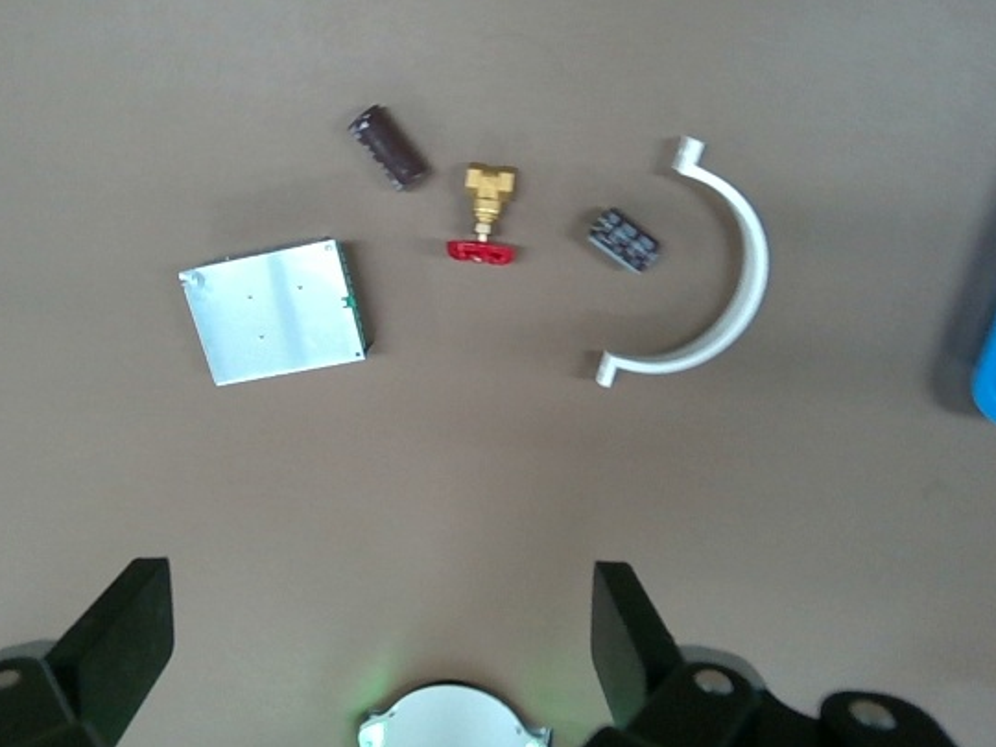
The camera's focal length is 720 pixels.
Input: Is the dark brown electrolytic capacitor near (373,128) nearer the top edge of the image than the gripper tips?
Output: yes
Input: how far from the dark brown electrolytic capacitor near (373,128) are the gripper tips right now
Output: ~0.427 metres
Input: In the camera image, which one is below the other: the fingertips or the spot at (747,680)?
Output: the spot at (747,680)
